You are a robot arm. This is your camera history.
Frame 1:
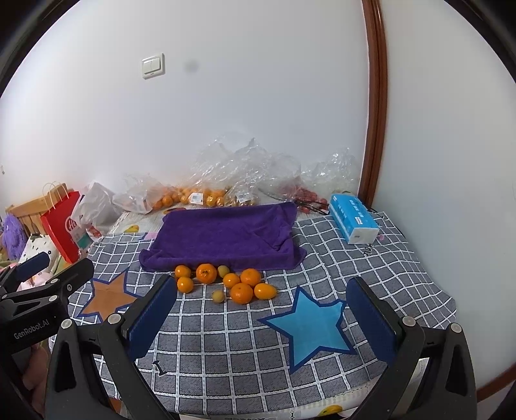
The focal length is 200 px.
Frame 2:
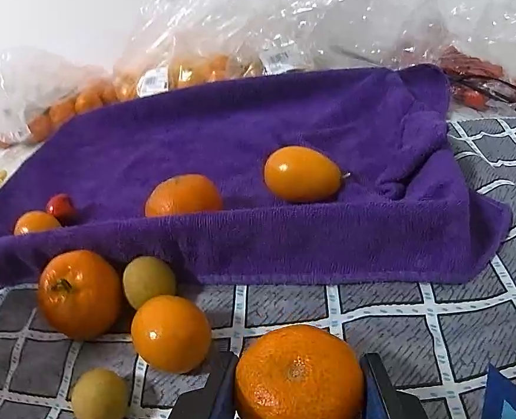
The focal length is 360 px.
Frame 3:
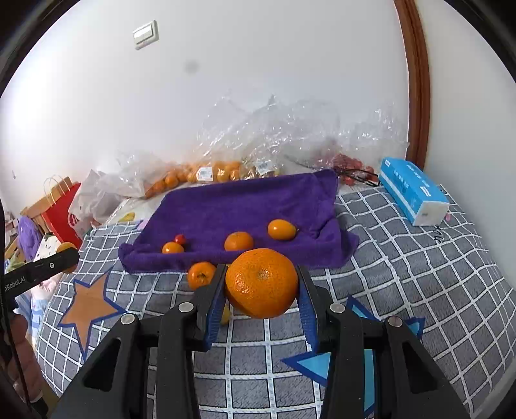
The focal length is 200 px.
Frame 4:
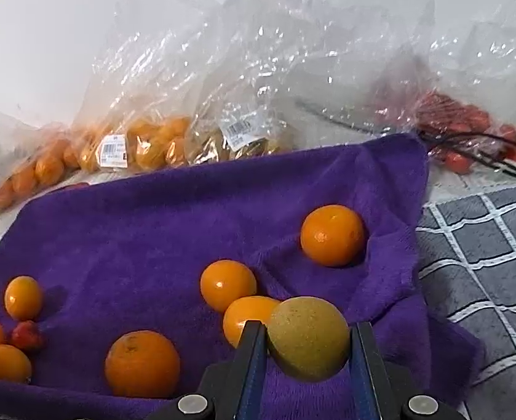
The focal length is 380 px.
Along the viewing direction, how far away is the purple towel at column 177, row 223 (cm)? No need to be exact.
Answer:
31 cm.
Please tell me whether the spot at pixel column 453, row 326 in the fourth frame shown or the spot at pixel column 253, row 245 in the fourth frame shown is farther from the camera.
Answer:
The spot at pixel column 253, row 245 in the fourth frame shown.
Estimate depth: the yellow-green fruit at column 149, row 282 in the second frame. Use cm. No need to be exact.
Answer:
16 cm.
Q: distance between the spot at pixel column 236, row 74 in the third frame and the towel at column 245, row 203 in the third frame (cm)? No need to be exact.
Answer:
36 cm.
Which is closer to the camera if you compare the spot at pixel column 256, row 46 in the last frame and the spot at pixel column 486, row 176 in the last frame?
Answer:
The spot at pixel column 486, row 176 in the last frame.
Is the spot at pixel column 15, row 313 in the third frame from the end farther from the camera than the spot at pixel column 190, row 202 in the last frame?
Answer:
Nope.
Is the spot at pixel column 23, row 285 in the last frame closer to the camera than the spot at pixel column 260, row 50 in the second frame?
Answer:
Yep.
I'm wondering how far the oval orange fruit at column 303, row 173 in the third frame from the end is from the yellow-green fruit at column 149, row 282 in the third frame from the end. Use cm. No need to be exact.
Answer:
10 cm.
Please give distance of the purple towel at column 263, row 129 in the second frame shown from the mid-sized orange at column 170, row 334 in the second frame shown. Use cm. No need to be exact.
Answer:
20 cm.
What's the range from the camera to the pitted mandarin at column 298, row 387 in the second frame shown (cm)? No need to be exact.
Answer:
9 cm.
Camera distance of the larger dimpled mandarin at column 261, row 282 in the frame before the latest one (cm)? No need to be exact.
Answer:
9 cm.
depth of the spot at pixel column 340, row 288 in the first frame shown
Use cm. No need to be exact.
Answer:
36 cm.
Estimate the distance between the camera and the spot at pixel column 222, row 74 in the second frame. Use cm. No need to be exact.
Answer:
40 cm.
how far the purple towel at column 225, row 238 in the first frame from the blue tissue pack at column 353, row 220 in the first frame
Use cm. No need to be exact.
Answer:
32 cm.
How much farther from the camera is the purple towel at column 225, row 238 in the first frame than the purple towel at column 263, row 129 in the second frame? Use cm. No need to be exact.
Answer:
21 cm.
